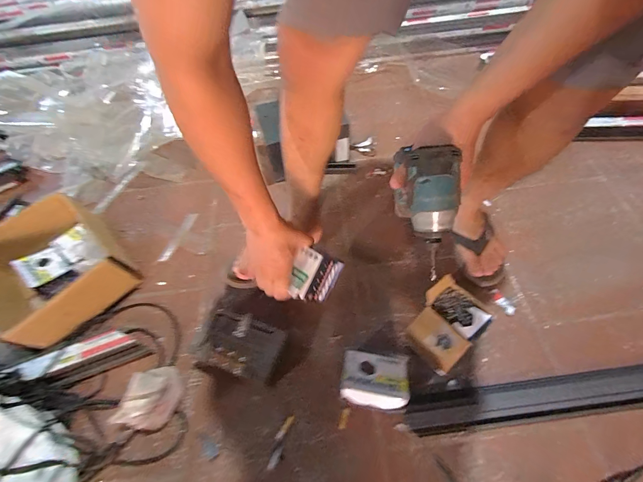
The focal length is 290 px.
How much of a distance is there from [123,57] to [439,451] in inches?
72.69

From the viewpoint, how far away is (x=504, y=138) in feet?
1.641

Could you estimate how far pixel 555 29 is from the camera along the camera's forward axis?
0.884 ft

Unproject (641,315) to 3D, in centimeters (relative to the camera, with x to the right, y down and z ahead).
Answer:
(75.2, 17.4, 68.1)

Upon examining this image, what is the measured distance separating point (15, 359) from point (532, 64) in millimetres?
1119

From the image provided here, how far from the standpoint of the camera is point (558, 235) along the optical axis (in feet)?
2.653

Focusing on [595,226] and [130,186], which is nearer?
[595,226]

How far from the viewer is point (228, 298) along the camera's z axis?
76.4cm

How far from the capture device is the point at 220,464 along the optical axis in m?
0.592

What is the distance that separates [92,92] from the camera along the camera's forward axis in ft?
3.862

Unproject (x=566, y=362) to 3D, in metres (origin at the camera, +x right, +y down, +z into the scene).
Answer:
(0.538, 0.268, 0.637)

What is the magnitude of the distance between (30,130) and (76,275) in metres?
0.833

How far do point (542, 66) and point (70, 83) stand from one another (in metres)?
1.612

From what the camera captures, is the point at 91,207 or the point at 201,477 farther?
the point at 91,207

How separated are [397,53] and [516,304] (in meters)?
1.104

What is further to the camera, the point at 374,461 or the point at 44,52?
the point at 44,52

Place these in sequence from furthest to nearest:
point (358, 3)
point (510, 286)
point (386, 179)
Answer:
point (386, 179)
point (510, 286)
point (358, 3)

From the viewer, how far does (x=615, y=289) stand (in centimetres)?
72.5

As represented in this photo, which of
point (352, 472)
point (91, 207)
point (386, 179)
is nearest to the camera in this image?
point (352, 472)

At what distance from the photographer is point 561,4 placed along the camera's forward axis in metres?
0.263

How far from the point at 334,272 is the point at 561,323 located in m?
0.571

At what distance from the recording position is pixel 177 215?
36.98 inches

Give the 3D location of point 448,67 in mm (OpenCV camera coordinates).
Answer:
(553, -753, 1257)
